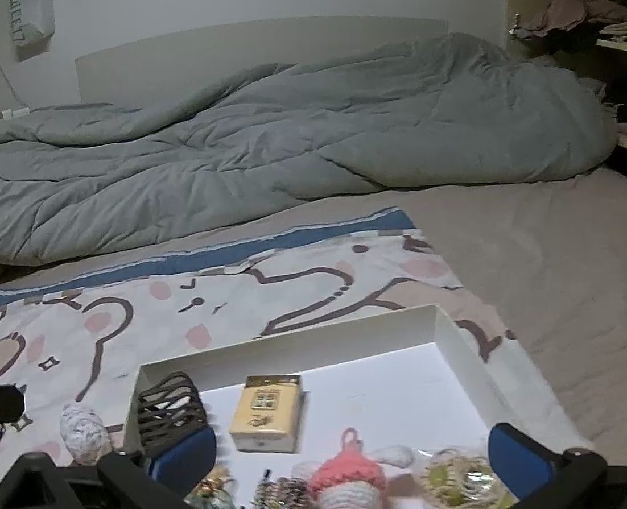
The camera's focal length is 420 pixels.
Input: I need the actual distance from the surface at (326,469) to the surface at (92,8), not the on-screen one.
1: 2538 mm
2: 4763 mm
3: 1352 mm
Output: 3
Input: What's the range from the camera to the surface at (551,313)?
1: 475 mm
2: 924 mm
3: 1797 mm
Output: 1
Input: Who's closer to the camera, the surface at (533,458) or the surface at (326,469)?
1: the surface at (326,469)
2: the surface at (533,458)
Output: 2
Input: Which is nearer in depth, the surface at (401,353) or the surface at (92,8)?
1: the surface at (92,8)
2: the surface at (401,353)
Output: 2
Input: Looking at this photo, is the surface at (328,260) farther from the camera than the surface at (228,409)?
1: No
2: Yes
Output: 2
